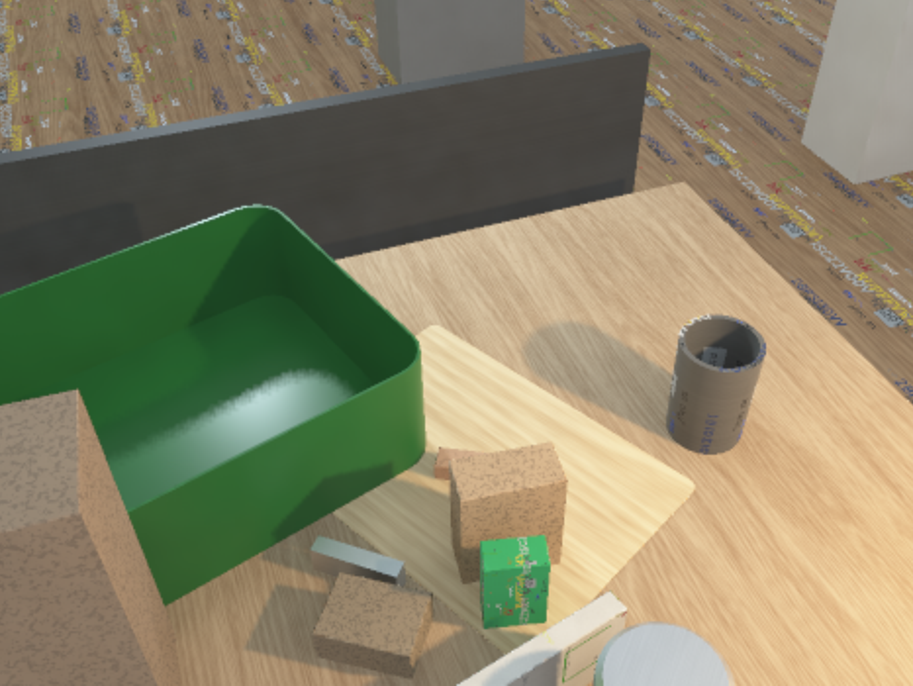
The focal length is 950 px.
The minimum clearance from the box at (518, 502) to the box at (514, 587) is 14 mm.
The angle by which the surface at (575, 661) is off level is 90°.
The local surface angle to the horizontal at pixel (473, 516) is 90°.
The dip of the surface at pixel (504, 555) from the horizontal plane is 0°.
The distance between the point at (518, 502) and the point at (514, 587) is 53 mm.
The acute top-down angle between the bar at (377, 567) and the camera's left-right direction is 21°.
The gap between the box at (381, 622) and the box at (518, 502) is 31 mm.
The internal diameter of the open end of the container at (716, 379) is 57 mm.
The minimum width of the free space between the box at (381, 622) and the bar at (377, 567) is 9 mm.
